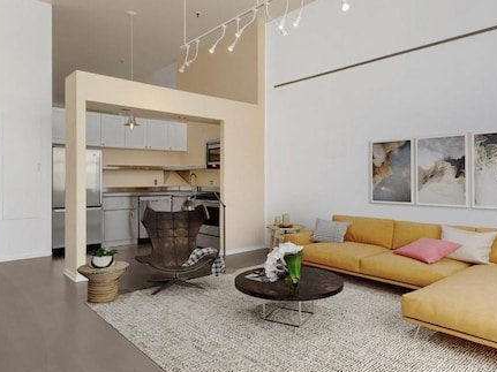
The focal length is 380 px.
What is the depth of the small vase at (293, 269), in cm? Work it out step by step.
Edges: (295, 252), (295, 284)
Actual size ≈ 26.7 cm
Apparent size = 284 - 252 = 32 px
Distance = focal length * actual size / apparent size = 380 * 26.7 / 32 = 317.1 cm
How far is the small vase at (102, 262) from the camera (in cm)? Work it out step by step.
Edges: (90, 262), (113, 261)
Actual size ≈ 23.3 cm
Apparent size = sqrt((113 - 90)^2 + (262 - 261)^2) = 23 px
Distance = focal length * actual size / apparent size = 380 * 23.3 / 23 = 385.0 cm
